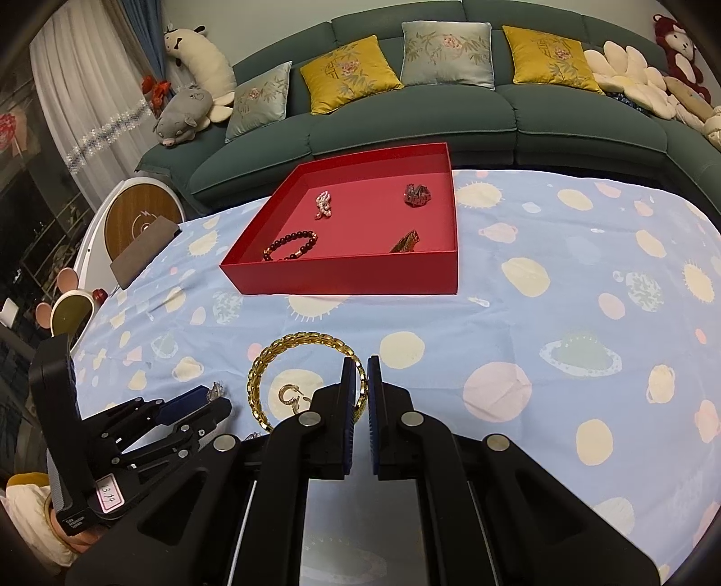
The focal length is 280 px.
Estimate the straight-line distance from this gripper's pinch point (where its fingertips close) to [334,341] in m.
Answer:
0.021

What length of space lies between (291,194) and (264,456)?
15.79 inches

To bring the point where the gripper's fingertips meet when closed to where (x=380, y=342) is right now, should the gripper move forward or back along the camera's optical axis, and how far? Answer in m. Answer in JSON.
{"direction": "forward", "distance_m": 0.089}

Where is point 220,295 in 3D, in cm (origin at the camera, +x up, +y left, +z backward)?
(-0.4, 17.8, -31.9)

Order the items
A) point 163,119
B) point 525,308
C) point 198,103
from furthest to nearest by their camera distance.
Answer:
point 198,103
point 163,119
point 525,308

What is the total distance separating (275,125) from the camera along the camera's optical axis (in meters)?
1.073

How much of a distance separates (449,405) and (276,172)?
1033 mm

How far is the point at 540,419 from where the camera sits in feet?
0.460

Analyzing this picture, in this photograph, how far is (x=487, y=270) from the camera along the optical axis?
0.768 feet

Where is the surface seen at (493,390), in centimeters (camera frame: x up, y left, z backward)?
(-6.7, -9.1, -16.6)

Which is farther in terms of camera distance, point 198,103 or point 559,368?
point 198,103

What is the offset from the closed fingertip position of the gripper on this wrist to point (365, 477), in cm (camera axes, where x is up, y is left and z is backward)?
(-8.4, -0.2, -2.2)

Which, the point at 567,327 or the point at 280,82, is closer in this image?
the point at 567,327

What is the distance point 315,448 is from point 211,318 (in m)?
0.283

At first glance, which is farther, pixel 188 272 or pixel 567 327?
pixel 188 272

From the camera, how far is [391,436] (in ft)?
0.243

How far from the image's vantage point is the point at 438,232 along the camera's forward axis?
0.943 feet

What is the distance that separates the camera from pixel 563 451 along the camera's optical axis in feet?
0.392

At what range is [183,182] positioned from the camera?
43.72 inches

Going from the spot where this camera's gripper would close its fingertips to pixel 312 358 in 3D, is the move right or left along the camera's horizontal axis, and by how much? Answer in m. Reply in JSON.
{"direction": "left", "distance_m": 0.042}

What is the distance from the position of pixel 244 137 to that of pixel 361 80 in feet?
2.022

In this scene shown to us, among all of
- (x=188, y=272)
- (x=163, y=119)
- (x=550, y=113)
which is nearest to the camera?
(x=188, y=272)

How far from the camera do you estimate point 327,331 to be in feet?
0.787

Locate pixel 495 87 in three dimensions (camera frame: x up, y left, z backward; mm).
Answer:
(864, -570, -829)

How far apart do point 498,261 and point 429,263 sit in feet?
0.268

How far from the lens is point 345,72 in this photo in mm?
953

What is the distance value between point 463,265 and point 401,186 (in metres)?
0.185
